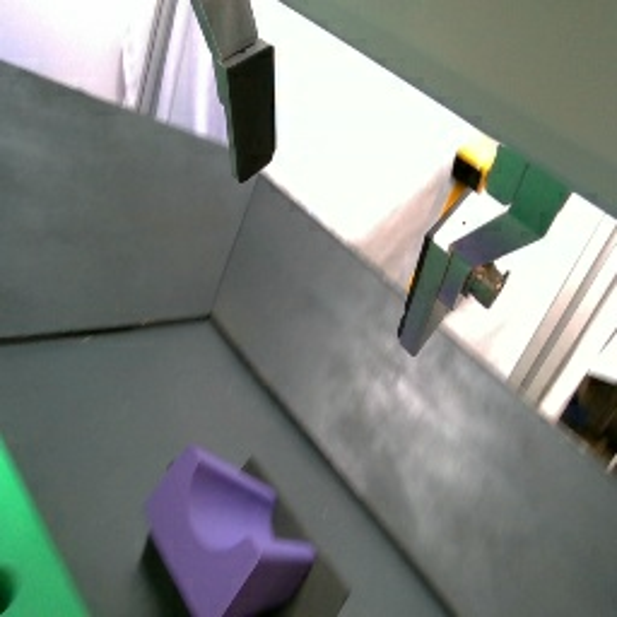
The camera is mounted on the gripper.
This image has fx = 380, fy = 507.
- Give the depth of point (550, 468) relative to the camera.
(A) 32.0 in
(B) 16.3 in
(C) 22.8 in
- B
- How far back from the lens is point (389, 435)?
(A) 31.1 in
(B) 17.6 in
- B
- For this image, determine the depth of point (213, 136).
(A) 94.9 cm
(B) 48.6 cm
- A
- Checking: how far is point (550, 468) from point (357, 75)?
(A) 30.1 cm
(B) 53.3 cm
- B
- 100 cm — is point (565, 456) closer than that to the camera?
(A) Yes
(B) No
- A
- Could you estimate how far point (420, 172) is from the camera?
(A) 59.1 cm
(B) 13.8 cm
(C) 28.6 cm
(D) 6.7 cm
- A
